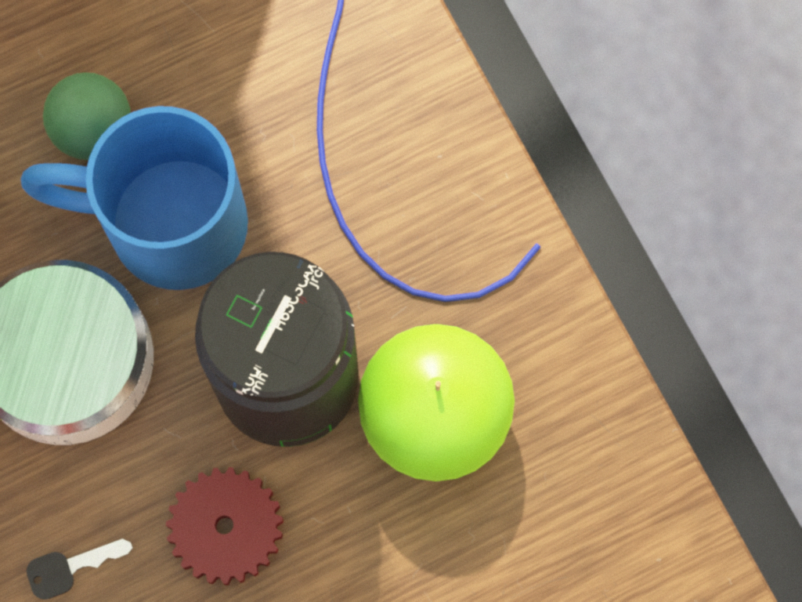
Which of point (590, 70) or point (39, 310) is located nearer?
point (39, 310)

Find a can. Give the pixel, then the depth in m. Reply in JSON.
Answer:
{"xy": [70, 352], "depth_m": 0.876}

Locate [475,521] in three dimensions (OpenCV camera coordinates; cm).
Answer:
(3.6, 10.5, 89.2)

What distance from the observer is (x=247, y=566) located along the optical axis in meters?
0.878

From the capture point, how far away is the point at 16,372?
873 millimetres

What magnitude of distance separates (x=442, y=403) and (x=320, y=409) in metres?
0.055

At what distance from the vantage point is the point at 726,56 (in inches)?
51.94

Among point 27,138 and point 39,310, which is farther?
point 27,138

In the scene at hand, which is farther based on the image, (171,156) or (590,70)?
(590,70)

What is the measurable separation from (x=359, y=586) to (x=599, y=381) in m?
0.153

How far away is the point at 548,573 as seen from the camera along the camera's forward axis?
886 mm

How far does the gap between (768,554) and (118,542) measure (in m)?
0.958

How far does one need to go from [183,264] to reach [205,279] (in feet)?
0.122

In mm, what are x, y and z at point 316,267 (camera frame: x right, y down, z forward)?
(-37, -14, 803)

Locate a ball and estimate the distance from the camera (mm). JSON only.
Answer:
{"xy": [82, 112], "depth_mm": 897}

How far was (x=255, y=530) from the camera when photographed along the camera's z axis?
882 millimetres

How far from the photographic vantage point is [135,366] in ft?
2.872

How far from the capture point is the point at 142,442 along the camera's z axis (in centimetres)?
90.1

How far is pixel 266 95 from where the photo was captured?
94.4 centimetres
